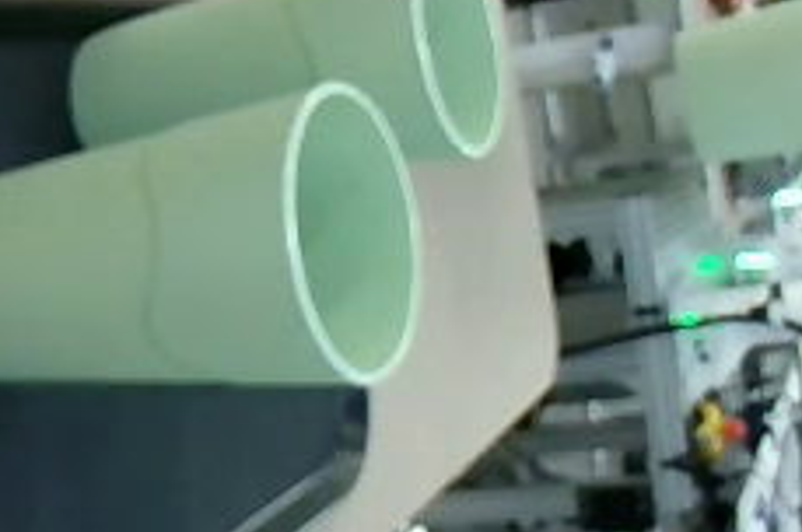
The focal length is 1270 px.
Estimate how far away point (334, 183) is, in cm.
39.6
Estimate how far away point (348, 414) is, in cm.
69.2
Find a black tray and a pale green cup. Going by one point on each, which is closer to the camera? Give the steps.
Black tray: at (85, 516), depth: about 49.1 cm
Pale green cup: at (232, 246), depth: about 33.3 cm
Depths: 33.3 < 49.1
Answer: pale green cup
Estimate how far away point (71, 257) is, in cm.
36.5
